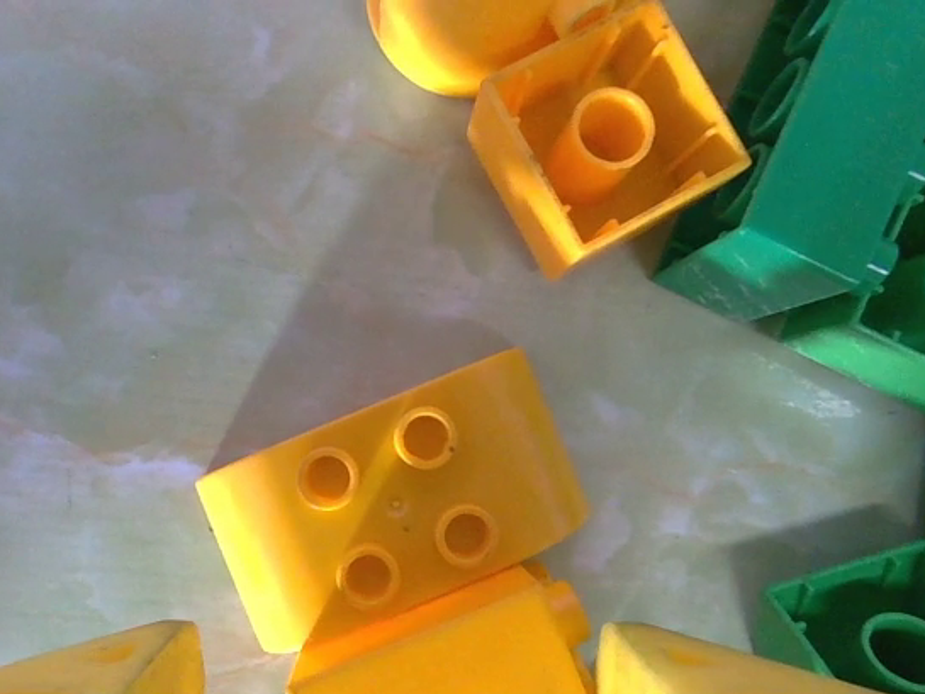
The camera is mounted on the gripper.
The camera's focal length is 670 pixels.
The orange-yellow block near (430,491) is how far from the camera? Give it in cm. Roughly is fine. 10 cm.
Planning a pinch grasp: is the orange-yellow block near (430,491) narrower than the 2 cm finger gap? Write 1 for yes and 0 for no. 0
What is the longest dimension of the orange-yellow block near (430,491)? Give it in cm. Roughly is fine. It measures roughly 6 cm.
